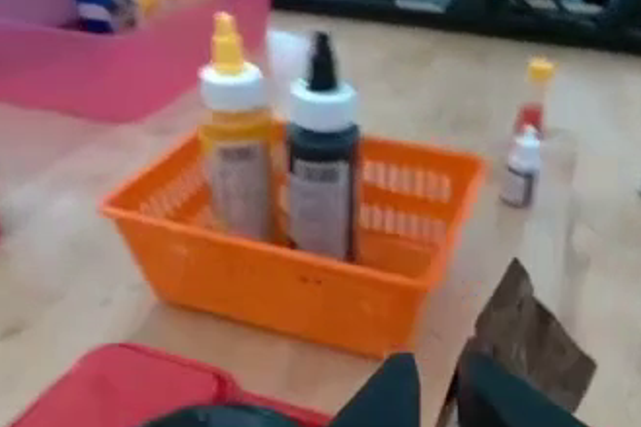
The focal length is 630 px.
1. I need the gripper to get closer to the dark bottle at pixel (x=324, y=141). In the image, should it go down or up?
Up
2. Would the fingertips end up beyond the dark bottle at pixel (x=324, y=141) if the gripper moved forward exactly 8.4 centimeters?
No
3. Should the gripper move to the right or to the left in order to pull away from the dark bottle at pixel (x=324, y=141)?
Right
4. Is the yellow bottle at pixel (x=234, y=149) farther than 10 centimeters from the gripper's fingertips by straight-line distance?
Yes
